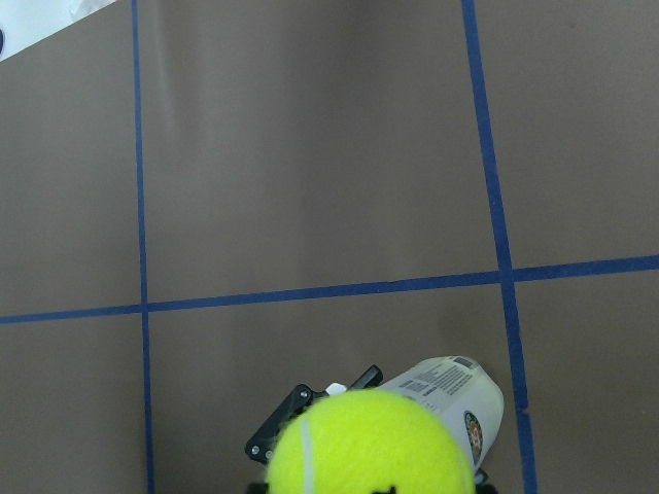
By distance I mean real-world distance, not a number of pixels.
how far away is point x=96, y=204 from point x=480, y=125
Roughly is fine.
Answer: 0.47 m.
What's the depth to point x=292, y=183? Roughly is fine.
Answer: 0.47 m.
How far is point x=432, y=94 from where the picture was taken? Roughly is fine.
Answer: 0.41 m.
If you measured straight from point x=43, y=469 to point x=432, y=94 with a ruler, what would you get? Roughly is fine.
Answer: 0.66 m.
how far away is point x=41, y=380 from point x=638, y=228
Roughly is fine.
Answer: 0.70 m.
